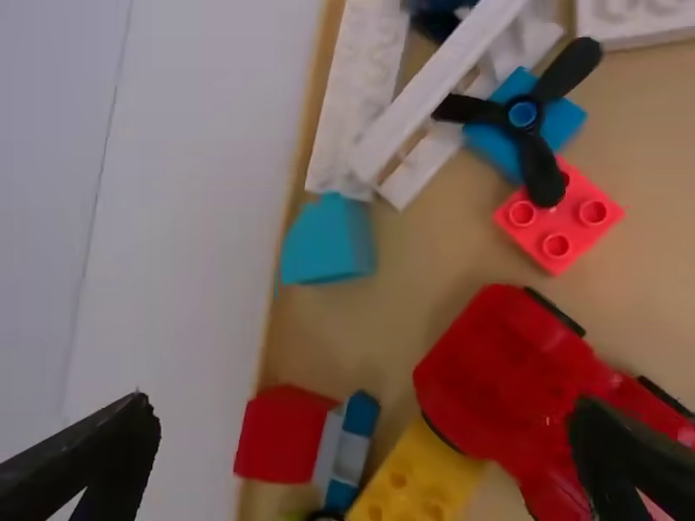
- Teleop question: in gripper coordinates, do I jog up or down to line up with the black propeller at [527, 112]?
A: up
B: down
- A
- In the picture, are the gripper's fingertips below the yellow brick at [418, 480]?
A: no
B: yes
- A
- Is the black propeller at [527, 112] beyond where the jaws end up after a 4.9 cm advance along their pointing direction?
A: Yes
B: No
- A
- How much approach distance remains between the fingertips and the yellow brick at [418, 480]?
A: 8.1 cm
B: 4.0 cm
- B
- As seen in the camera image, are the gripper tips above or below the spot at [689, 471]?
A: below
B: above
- B
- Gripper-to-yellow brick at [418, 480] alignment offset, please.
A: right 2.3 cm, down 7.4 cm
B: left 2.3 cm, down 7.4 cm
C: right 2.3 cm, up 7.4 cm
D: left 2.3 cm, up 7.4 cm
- A
